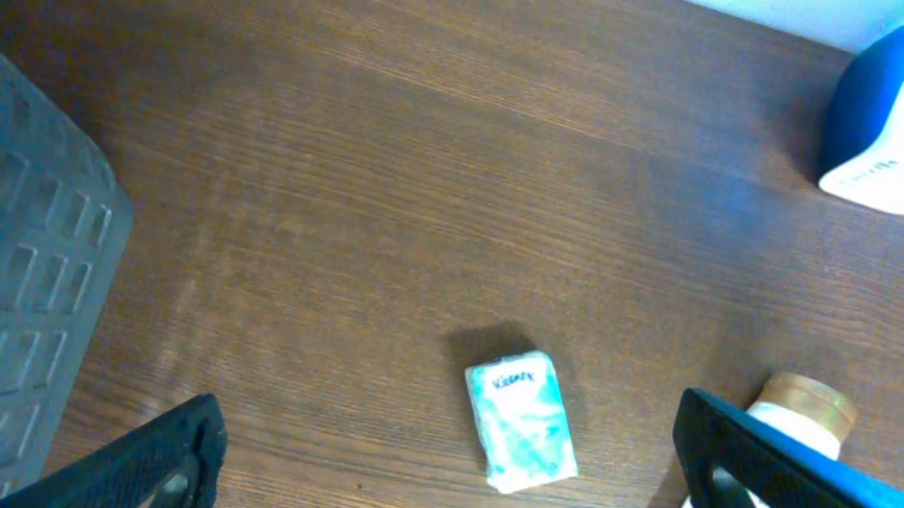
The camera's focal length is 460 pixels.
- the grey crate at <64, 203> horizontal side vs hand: left
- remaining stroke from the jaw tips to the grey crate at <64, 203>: 13.1 cm
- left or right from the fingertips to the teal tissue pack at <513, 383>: right
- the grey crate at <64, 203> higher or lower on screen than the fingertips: higher
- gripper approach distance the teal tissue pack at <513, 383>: 14.6 cm
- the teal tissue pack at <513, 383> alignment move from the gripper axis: right by 3.6 cm and down by 12.1 cm
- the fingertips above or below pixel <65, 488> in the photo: above
